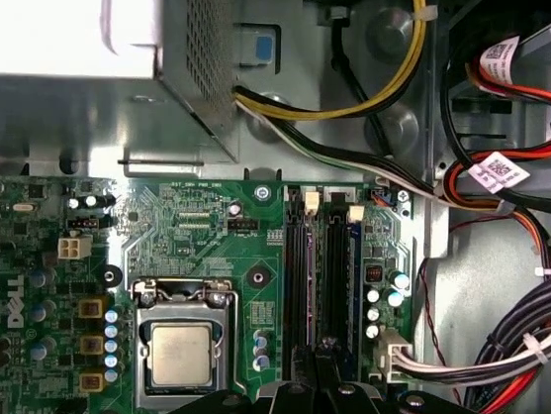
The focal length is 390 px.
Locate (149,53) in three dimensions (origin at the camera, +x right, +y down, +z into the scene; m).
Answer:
(-0.019, -0.023, 0.059)

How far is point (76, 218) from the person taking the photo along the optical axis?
0.198m

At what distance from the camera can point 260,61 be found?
209mm

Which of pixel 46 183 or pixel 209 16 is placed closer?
pixel 209 16

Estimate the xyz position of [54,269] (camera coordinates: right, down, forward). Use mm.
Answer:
(-111, 32, 200)

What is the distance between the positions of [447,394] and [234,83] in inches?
7.78

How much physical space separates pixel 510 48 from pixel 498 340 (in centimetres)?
11.7

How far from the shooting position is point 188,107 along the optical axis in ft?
0.268

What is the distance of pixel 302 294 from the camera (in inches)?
7.81

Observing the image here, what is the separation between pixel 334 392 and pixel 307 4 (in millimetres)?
192

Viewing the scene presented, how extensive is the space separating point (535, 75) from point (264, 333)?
173mm

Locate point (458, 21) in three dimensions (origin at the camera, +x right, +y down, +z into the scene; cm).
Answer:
(9.3, -9.4, 19.5)

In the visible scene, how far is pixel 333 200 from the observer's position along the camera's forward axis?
19.6cm

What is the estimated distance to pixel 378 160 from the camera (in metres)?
0.198

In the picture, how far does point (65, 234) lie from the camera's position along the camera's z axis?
7.83 inches

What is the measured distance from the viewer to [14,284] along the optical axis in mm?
200

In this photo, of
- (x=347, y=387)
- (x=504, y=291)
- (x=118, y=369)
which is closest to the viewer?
(x=347, y=387)

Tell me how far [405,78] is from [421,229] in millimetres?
92

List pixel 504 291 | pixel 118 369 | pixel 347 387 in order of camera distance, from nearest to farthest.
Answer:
pixel 347 387
pixel 118 369
pixel 504 291

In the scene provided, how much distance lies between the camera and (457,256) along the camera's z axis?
0.219 m

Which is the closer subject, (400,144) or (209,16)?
(209,16)

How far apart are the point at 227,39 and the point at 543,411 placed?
0.887 ft

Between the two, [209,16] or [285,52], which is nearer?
[209,16]
